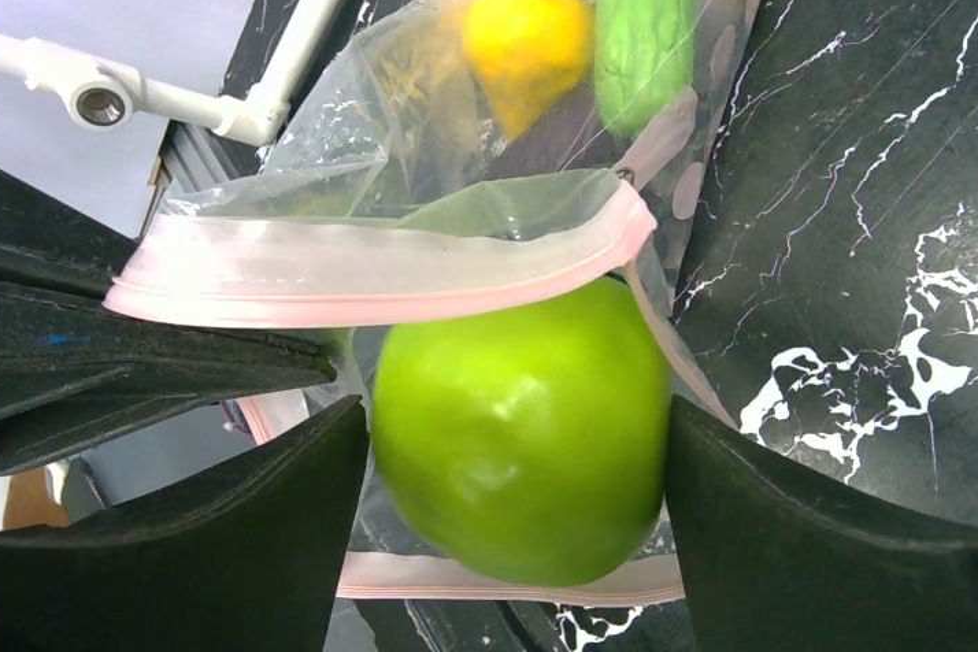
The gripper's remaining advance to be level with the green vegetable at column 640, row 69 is 14.6 centimetres.
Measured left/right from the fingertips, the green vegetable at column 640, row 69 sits 5.2 centimetres right.
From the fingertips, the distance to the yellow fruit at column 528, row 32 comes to 21.1 centimetres.
